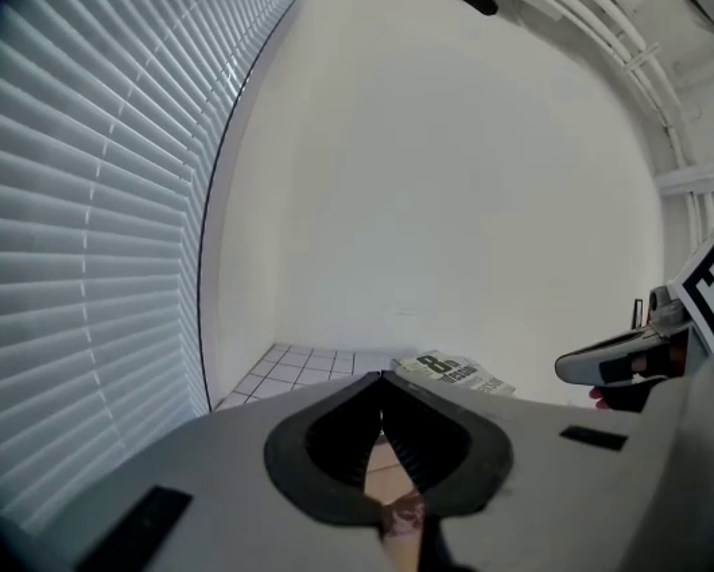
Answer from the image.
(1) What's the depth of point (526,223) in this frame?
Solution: 53.9 centimeters
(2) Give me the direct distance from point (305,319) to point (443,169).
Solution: 60.3 centimeters
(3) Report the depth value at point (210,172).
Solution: 24.2 centimeters
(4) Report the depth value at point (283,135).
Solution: 41.5 centimeters
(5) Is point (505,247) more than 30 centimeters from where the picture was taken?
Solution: yep
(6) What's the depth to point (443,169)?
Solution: 52.4 centimeters
